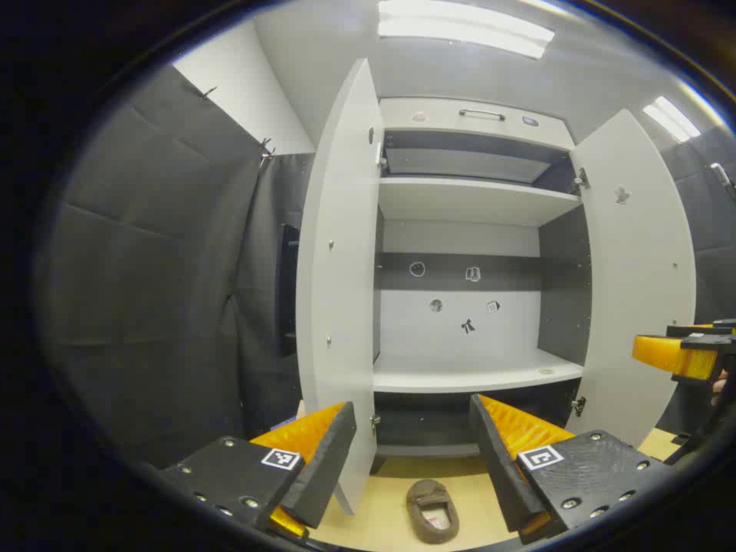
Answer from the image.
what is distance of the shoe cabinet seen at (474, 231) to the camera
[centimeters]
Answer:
Roughly 66.9 cm.
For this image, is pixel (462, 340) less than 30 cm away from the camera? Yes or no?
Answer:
No.
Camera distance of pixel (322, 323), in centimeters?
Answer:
Roughly 20.9 cm.
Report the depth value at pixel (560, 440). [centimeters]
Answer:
Roughly 6.0 cm.
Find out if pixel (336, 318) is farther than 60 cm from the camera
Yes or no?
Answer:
No.
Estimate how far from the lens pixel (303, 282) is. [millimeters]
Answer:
Roughly 192 mm.
